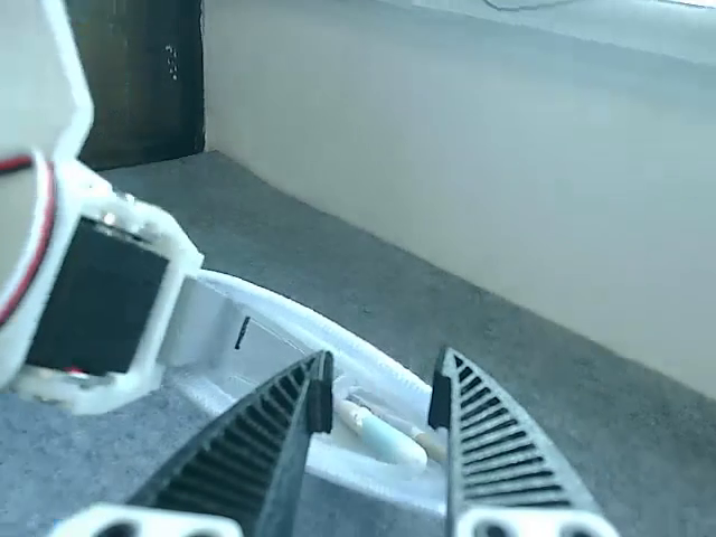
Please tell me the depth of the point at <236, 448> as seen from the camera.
92 mm

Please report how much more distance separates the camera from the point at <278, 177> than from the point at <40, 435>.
368 mm

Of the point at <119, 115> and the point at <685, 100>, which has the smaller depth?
the point at <685, 100>

